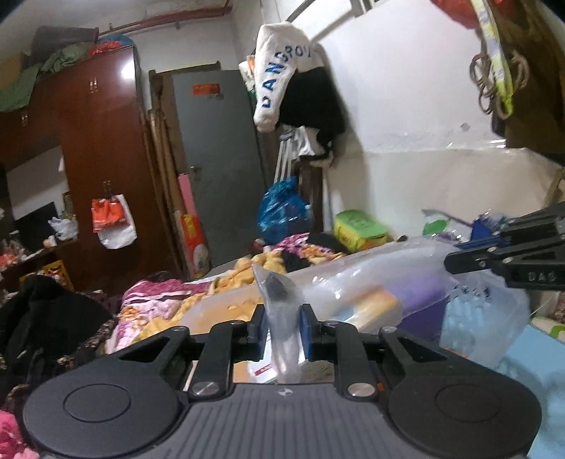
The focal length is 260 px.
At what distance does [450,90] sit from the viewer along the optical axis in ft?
2.055

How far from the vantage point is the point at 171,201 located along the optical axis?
227.9cm

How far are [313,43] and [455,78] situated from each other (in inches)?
36.62

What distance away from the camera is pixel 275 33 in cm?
93.7

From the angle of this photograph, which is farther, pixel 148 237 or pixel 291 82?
pixel 148 237

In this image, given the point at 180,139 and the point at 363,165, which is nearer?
the point at 363,165

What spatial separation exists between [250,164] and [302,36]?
1.556 meters

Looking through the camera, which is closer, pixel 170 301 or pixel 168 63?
pixel 170 301

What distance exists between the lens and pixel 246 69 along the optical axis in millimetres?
1311

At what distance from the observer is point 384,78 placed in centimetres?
86.5

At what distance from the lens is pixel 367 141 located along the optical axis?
3.648 ft

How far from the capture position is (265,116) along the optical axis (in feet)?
3.393

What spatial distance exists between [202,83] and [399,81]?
201.2cm

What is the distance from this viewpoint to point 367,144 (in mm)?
1119

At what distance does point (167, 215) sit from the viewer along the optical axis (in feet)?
7.338

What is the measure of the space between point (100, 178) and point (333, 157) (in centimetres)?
182.6

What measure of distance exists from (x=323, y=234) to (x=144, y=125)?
1841 mm

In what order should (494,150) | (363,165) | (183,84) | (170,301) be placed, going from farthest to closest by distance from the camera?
1. (183,84)
2. (363,165)
3. (170,301)
4. (494,150)

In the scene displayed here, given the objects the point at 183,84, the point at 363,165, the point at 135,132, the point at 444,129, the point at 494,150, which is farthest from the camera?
the point at 183,84

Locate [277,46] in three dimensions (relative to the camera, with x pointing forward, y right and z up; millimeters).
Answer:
(947, -22, 952)

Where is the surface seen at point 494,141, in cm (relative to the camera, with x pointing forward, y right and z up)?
(55.6, 65.4, 33.8)

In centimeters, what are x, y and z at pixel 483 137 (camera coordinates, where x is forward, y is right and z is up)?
(58.8, 63.6, 36.1)

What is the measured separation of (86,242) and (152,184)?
78.6cm
